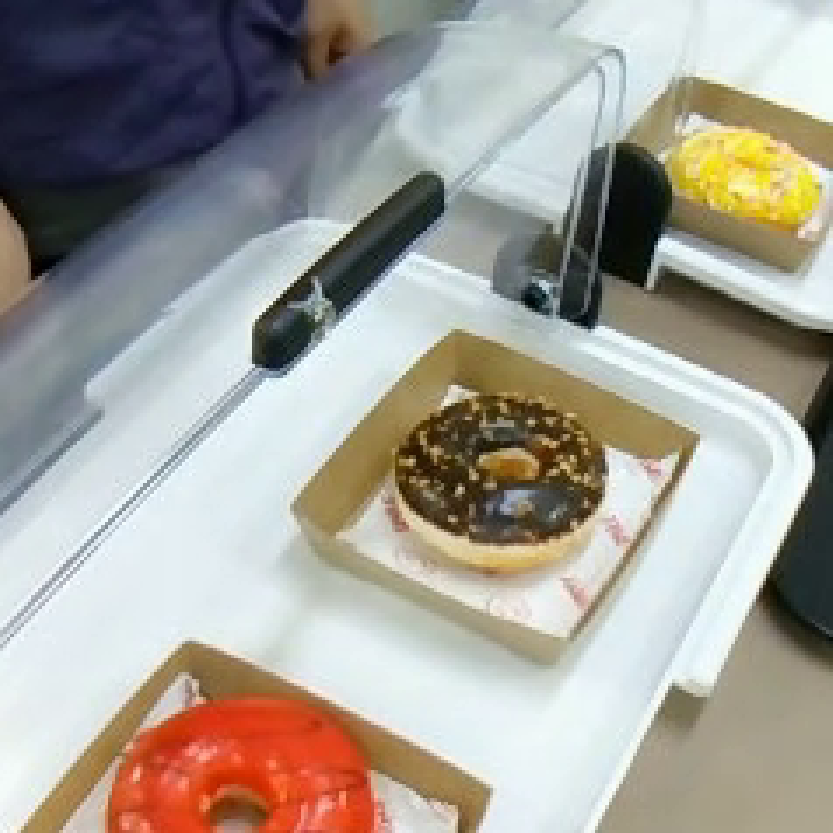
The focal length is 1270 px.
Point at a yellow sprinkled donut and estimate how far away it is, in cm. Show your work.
Pixel: (736, 173)
Endpoints: (675, 150), (821, 198)
Size in pixels = √((821 − 675)² + (198 − 150)²) = 154 px
True size ≈ 9.3 cm
Distance from the camera = focal length × true size ÷ size in pixels = 1270 × 9.3 ÷ 154 = 76.7 cm
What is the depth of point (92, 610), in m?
0.499
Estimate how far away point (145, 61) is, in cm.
63.2
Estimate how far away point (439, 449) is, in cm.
55.4
